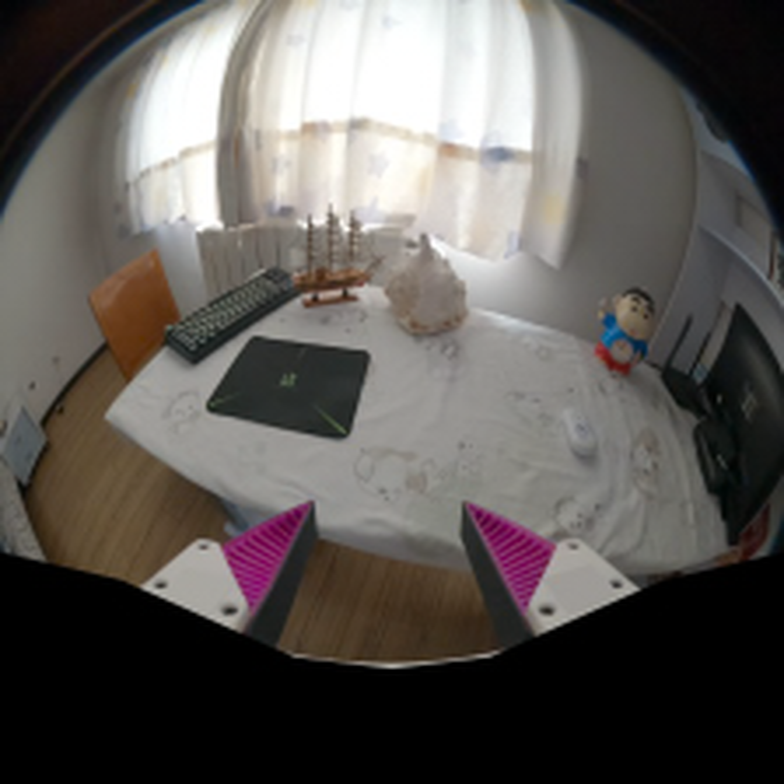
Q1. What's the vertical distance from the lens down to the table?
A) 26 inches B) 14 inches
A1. B

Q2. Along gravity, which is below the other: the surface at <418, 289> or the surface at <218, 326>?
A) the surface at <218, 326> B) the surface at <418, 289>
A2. A

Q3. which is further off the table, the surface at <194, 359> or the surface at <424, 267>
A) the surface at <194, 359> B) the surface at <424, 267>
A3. B

